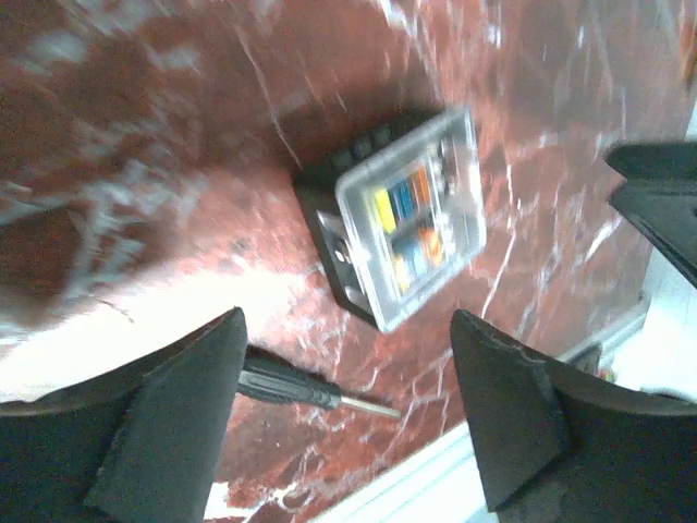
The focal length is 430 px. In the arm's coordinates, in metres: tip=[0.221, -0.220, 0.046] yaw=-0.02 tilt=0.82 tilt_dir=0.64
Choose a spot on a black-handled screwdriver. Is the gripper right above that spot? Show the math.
Black-handled screwdriver: pixel (267, 380)
Going straight down, the gripper lands at: (253, 263)
Gap right in the picture ≈ -0.007 m (measured parallel to the ground, though from here the point appears right of the landing spot)
Gap up in the picture ≈ -0.051 m
Picture right, in the arm's axes = (cos(yaw), sin(yaw)) = (cos(-0.02), sin(-0.02)) = (1.000, -0.020)
Picture up, in the arm's axes = (-sin(yaw), cos(yaw)) = (0.020, 1.000)
Move = gap right · picture right + gap up · picture up = -0.007 · (1.000, -0.020) + (-0.051) · (0.020, 1.000) = (-0.008, -0.051) m
New position = tip + move = (0.221, -0.220) + (-0.008, -0.051) = (0.213, -0.271) m
Distance to move = √((-0.008)² + (-0.051)²) = 0.052 m
Lined up (within 0.02 m)? 0.052 ≥ 0.02, so no
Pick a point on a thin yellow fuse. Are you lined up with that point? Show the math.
Thin yellow fuse: pixel (386, 213)
Going straight down, the gripper lands at: (253, 263)
Gap right in the picture ≈ 0.049 m
Gap up in the picture ≈ 0.022 m
Picture right, in the arm's axes = (cos(yaw), sin(yaw)) = (cos(-0.02), sin(-0.02)) = (1.000, -0.020)
Picture up, in the arm's axes = (-sin(yaw), cos(yaw)) = (0.020, 1.000)
Move = gap right · picture right + gap up · picture up = 0.049 · (1.000, -0.020) + 0.022 · (0.020, 1.000) = (0.049, 0.021) m
New position = tip + move = (0.221, -0.220) + (0.049, 0.021) = (0.270, -0.199) m
Distance to move = √(0.049² + 0.021²) = 0.053 m
Lined up (within 0.02 m)? 0.053 ≥ 0.02, so no
